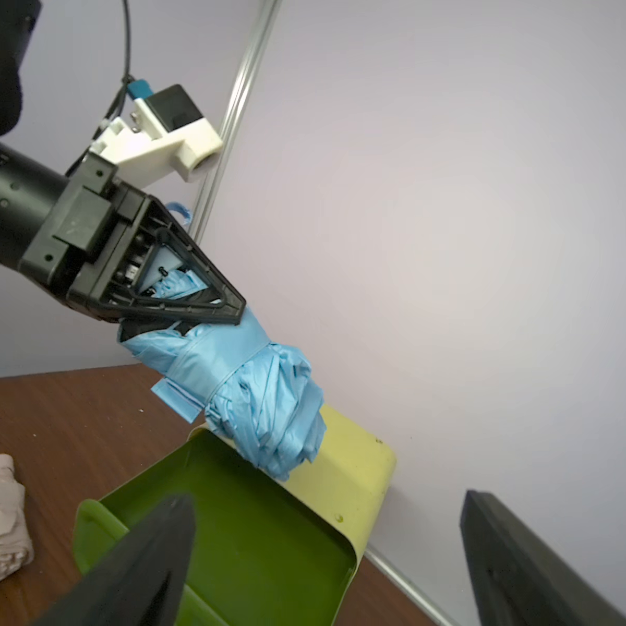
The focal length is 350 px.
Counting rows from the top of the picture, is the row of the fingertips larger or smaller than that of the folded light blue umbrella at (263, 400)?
The row number is larger for the fingertips.
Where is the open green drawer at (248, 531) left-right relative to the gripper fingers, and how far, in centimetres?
Roughly 6.3cm to the left for the open green drawer at (248, 531).
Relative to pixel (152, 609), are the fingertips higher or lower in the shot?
In the shot, the fingertips appear higher than pixel (152, 609).
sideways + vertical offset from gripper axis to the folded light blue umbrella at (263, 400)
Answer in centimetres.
The sideways and vertical offset from the gripper's axis to the folded light blue umbrella at (263, 400) is 2.8cm to the left and 5.3cm down.
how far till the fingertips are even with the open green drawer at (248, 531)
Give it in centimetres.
It's 16.4cm.
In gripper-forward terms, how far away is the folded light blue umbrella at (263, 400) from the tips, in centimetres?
Looks like 10.8cm.
